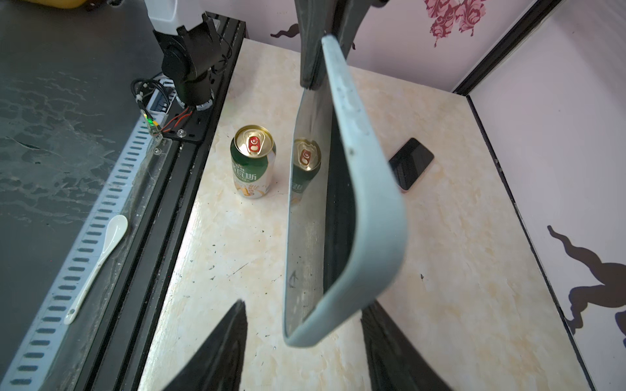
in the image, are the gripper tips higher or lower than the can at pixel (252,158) In the image, the gripper tips appear lower than the can at pixel (252,158).
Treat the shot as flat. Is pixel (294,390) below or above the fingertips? Pixel (294,390) appears below the fingertips in the shot.
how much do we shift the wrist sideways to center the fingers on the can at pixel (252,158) For the can at pixel (252,158): 0.07 metres left.
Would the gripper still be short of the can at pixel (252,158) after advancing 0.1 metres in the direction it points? yes
